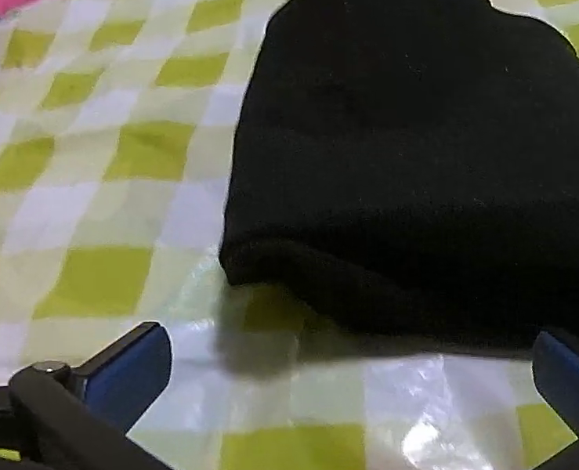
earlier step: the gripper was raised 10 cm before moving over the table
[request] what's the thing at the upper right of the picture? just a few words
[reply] a piece of black fabric
[request] Depth check: is the surface at <148, 136> in front of the surface at <59, 70> from the camera's point of view? Return a boolean.
[reply] true
[request] So which is further, the green-checked plastic sheet seen at <33, 185> or the point seen at <440, 153>?
[reply] green-checked plastic sheet
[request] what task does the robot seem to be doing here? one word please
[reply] folding
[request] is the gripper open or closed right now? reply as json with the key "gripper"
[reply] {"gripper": "open"}
[request] How much farther into the scene does the surface at <76, 193> lie than the surface at <65, 439>, in centimeters? A rough figure will do. Just the number.
[reply] 27
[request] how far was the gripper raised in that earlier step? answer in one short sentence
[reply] it was raised 10 cm.
